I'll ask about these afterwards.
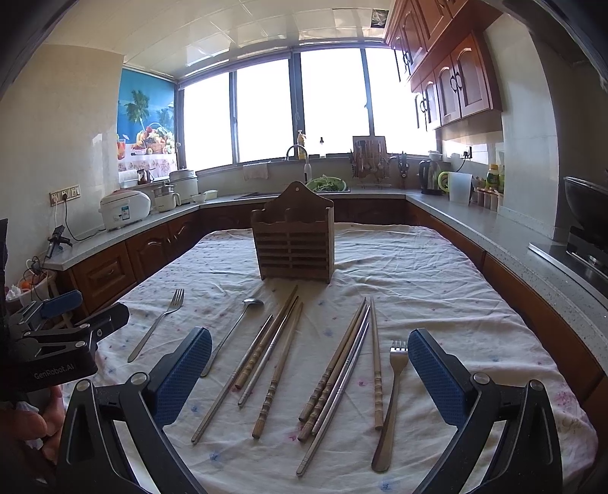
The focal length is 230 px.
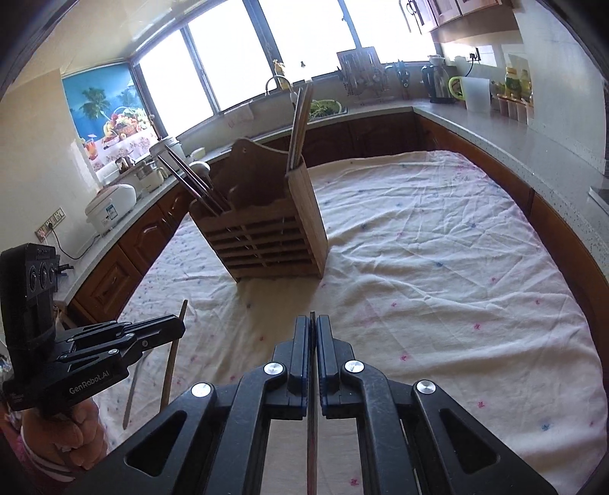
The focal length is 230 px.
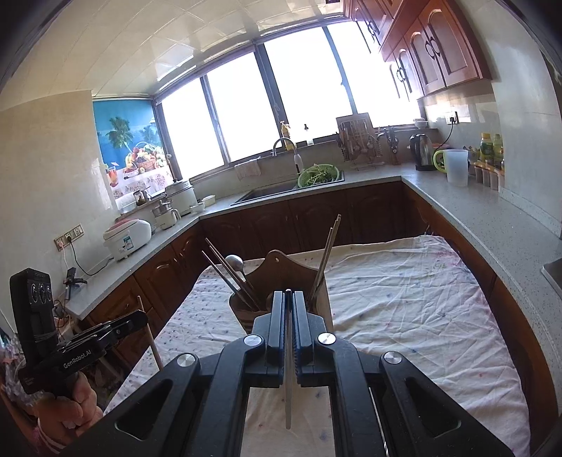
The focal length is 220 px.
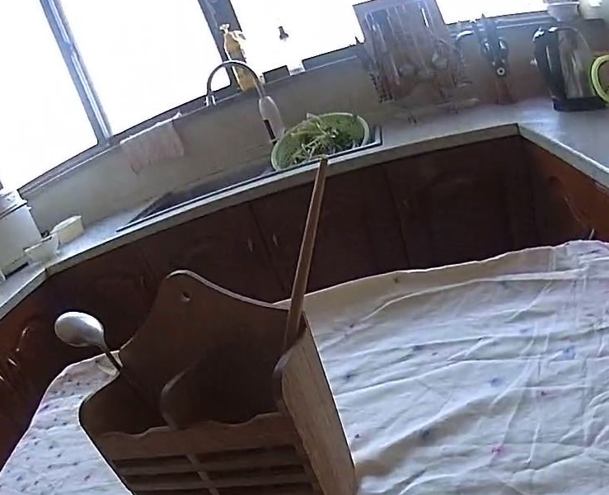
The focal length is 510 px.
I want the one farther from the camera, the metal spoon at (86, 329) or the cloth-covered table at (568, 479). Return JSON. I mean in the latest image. {"value": "metal spoon"}
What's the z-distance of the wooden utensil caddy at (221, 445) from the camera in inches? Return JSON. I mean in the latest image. {"value_in": 10.6}
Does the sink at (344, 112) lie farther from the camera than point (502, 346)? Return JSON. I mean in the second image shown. {"value": true}
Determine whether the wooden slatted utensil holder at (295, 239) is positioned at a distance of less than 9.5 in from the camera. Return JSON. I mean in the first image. {"value": false}
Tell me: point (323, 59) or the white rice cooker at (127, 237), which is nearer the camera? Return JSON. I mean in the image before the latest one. {"value": "white rice cooker at (127, 237)"}
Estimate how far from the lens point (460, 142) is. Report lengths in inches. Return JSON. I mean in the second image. {"value_in": 20.9}
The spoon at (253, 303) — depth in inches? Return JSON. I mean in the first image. {"value_in": 14.6}
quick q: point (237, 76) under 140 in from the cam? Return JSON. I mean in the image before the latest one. {"value": true}
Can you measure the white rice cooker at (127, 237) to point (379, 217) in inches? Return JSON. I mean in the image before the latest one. {"value_in": 62.4}
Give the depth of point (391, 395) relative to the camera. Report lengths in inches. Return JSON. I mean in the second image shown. {"value_in": 2.4}
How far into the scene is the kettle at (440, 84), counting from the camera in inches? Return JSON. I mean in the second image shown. {"value_in": 32.0}
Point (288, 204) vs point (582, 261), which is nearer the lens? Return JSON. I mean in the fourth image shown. {"value": "point (582, 261)"}
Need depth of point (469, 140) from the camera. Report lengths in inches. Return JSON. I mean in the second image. {"value_in": 18.0}
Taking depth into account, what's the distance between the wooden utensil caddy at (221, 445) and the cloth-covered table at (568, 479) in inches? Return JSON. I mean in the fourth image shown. {"value_in": 8.9}
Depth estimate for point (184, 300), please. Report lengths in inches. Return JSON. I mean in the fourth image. {"value_in": 12.5}
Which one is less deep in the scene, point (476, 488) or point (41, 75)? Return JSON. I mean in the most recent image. {"value": "point (476, 488)"}
